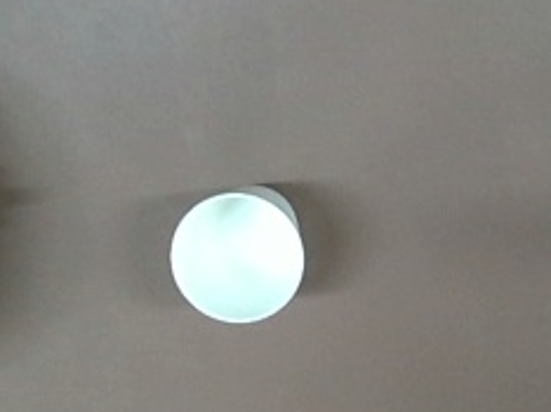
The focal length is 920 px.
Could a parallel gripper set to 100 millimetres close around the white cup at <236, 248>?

yes

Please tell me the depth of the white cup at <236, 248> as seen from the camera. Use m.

about 0.521 metres

